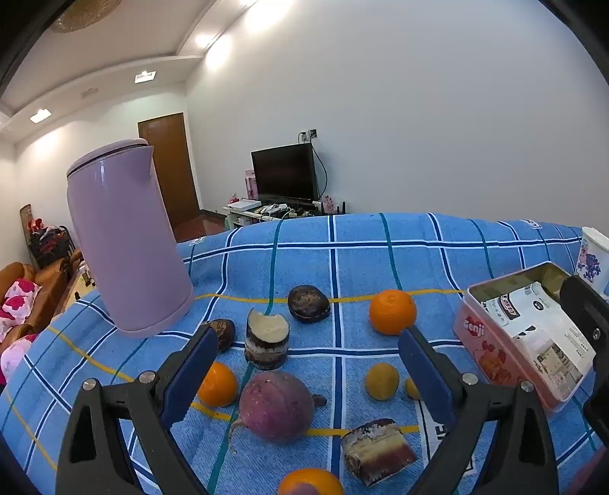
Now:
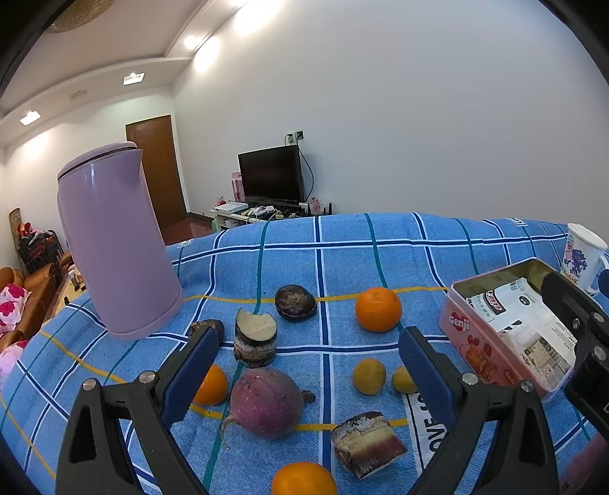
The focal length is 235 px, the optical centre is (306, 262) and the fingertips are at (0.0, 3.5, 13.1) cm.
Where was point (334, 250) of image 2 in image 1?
[349, 250]
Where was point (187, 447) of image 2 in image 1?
[194, 449]
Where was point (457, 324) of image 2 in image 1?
[472, 329]
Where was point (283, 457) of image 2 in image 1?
[291, 462]
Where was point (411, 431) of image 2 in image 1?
[422, 438]
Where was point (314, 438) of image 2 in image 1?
[324, 443]
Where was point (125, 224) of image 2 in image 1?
[136, 220]
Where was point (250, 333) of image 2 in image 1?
[261, 335]
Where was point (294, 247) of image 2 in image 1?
[308, 247]
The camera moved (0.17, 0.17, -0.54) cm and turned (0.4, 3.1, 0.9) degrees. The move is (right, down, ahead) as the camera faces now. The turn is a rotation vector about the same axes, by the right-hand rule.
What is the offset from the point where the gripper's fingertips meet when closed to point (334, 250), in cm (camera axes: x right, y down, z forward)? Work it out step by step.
Same point in image 1: (349, 250)
Lens distortion: small
With the camera's turn undone = (349, 250) rotated by (-0.4, -3.1, -0.9) degrees = (336, 251)
Shift in x = 336 − 334 = 2 px, too small to triangulate
Estimated depth ≈ 34.4 cm
Right of the camera = (x − centre x) × depth / focal length = (334 − 306) × 34.4 / 235 = 4.1 cm
Down from the camera = (y − centre y) × depth / focal length = (250 − 262) × 34.4 / 235 = -1.8 cm
Offset = (right, down, depth) − fingertips = (4.1, -1.8, 34.4) − (0.0, 3.5, 13.1) = (4.1, -5.3, 21.3) cm
Between the fingers? no
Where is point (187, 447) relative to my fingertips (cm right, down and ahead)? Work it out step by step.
Same point in image 1: (194, 449)
Lens distortion: large, but it has little effect on this depth
With the camera's turn undone = (194, 449) rotated by (-0.4, -3.1, -0.9) degrees = (180, 459)
Shift in y = 459 − 447 = 12 px
Pixels from centre = 459 − 262 = 197 px
Depth = (focal length × move down − pixels from centre × move ahead) / shift = (235 × 0.17 − 197 × (-0.54)) / 12 = (39.95 − (-106.38)) / 12 = 146.33 / 12 = 12.2 cm
Right of the camera ≈ -9.3 cm
Down from the camera ≈ 14.5 cm
Offset = (right, down, depth) − fingertips = (-9.3, 14.5, 12.2) − (0.0, 3.5, 13.1) = (-9.3, 11.0, -0.9) cm
Between the fingers? no
